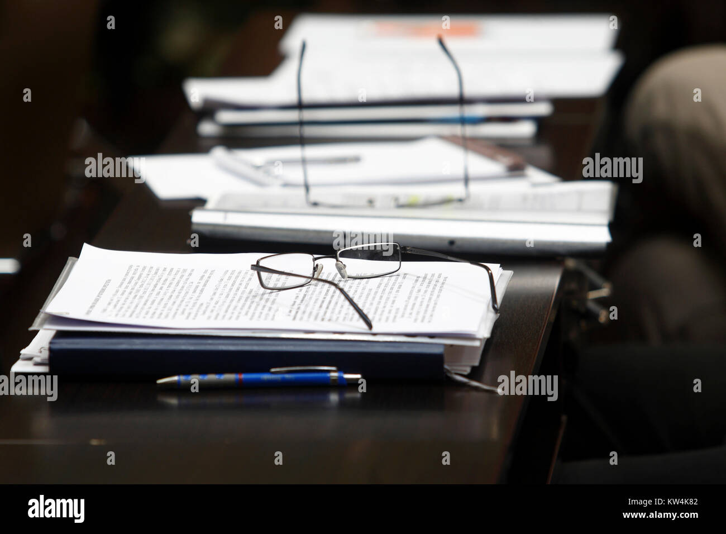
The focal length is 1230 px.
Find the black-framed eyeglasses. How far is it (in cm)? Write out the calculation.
Pixel: (348, 268)
Edge pixels: (252, 268), (489, 268)
Span in the image = 489 − 252 = 237 px
Real span ≈ 17.4 cm
Distance = focal length × real span / span in the image = 1230 × 17.4 / 237 = 90.3 cm
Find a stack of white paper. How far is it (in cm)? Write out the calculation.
Pixel: (265, 310)
Edge pixels: (55, 296), (501, 299)
Span in the image = √((501 − 55)² + (299 − 296)²) = 446 px
Real span ≈ 30.8 cm
Distance = focal length × real span / span in the image = 1230 × 30.8 / 446 = 84.9 cm
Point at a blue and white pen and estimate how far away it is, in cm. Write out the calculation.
Pixel: (263, 378)
Edge pixels: (156, 383), (359, 376)
Span in the image = √((359 − 156)² + (383 − 376)²) = 203 px
Real span ≈ 13.5 cm
Distance = focal length × real span / span in the image = 1230 × 13.5 / 203 = 81.8 cm
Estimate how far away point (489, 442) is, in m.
0.764
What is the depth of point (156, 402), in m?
0.810
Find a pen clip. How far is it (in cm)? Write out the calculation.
Pixel: (302, 369)
Edge pixels: (270, 370), (337, 368)
Span in the image = √((337 − 270)² + (370 − 368)²) = 67 px
Real span ≈ 4.4 cm
Distance = focal length × real span / span in the image = 1230 × 4.4 / 67 = 80.8 cm
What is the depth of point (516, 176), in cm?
108.9
